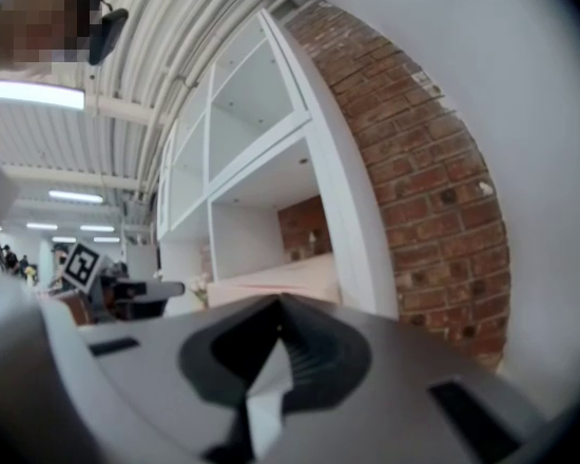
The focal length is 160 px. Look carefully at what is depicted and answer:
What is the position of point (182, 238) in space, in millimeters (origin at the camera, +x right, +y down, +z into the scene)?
(-603, 48, 790)

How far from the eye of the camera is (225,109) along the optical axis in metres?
0.397

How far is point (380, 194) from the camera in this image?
39.5cm

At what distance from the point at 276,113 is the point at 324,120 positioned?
0.432 meters

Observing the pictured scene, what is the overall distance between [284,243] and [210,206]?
32.7 centimetres

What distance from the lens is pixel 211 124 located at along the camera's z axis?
35.6 centimetres

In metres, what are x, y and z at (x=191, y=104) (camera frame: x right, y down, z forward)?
(-0.496, -0.640, 0.572)

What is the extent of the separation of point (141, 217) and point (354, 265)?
5018 millimetres

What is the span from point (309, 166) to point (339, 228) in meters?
0.142

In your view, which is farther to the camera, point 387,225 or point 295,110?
point 387,225

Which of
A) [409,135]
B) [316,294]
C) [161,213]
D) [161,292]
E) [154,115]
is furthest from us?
[154,115]

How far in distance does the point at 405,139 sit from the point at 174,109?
179.4 centimetres

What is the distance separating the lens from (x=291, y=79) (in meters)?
0.177

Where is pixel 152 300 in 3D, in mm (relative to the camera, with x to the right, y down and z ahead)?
(-181, 96, 163)

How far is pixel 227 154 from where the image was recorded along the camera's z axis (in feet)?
1.260

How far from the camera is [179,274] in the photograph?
2.665 ft

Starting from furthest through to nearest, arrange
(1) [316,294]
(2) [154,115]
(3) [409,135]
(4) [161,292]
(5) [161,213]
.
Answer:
(2) [154,115] > (5) [161,213] > (3) [409,135] > (4) [161,292] > (1) [316,294]

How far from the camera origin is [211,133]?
35.2 centimetres

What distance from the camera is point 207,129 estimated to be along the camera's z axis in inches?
14.00

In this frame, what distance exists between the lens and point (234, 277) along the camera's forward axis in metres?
0.317

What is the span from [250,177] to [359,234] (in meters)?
0.195

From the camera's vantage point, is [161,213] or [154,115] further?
[154,115]

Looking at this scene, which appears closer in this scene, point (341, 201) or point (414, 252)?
point (341, 201)
